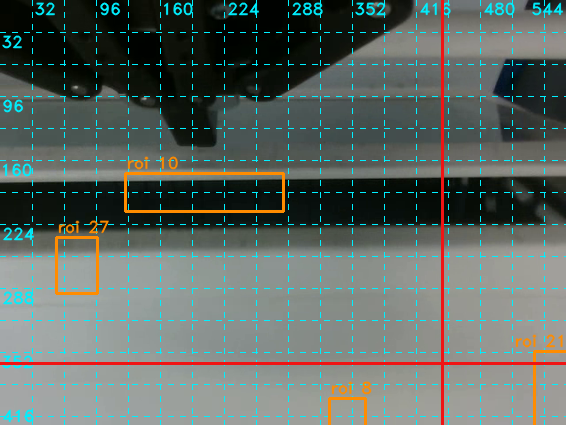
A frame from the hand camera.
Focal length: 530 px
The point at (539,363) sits 21 centimetres from the camera.
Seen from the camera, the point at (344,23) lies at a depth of 10 centimetres.
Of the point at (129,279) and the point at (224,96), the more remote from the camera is the point at (129,279).
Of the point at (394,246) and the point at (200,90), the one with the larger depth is the point at (394,246).
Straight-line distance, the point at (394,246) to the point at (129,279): 9 centimetres.
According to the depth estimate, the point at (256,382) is 21 centimetres from the camera.
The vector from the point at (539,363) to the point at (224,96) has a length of 16 centimetres.
